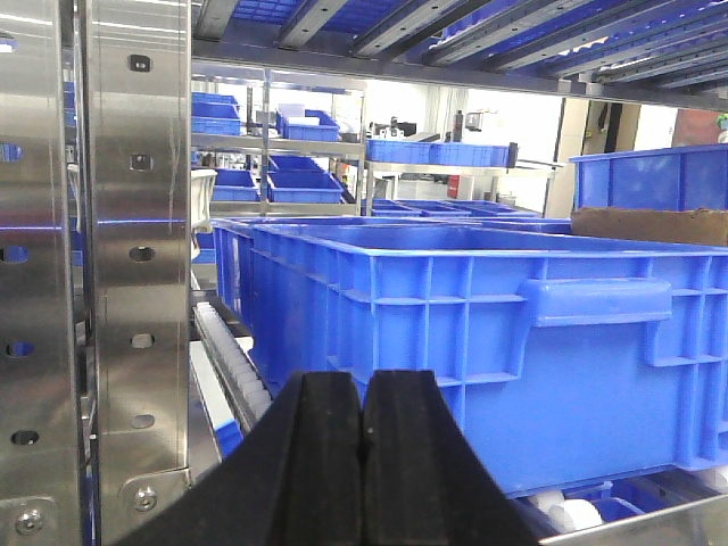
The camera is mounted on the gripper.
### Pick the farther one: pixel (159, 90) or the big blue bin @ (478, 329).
the big blue bin @ (478, 329)

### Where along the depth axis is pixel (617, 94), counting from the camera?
137.0 centimetres

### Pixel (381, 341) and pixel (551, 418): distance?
13.3 centimetres

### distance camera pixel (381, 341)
32.7 centimetres

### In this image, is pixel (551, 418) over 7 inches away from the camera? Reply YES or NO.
YES

